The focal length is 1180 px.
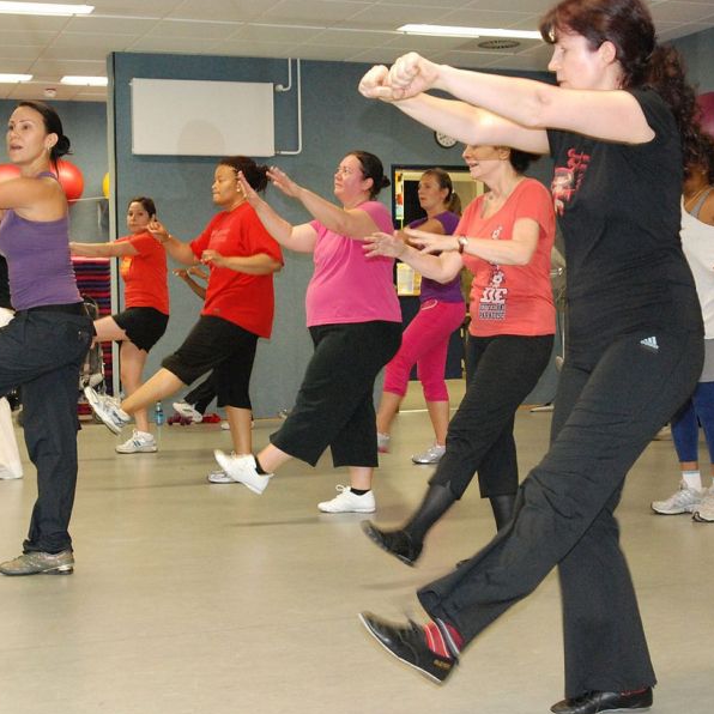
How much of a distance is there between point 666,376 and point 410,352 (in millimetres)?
3927

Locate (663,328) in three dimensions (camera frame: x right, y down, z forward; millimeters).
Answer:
(610, -56, 2344)

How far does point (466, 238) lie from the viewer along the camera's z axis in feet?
9.75

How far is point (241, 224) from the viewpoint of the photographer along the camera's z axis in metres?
5.79

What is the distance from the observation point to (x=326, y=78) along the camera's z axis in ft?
31.5

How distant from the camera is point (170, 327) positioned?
30.4ft

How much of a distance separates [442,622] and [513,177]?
187 cm

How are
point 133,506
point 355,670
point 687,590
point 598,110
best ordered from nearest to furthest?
1. point 598,110
2. point 355,670
3. point 687,590
4. point 133,506

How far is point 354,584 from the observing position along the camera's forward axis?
379 centimetres

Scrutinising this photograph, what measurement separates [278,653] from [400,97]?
1.59 meters

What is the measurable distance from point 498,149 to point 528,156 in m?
0.10

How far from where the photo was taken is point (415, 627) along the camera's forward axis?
2.28m

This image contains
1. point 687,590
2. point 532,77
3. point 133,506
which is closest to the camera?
point 687,590

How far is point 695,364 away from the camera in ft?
7.81

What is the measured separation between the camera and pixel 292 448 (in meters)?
4.55

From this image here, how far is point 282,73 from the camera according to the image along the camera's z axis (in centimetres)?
947

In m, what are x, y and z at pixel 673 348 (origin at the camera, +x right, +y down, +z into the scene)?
(0.63, -0.02, 2.34)

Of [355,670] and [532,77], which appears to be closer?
[355,670]

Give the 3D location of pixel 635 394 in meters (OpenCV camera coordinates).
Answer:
(0.55, 0.07, 2.31)

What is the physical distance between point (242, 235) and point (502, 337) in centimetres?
235

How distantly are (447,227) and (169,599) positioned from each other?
3026 millimetres

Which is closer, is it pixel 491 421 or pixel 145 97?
pixel 491 421

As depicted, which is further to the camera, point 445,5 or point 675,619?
point 445,5
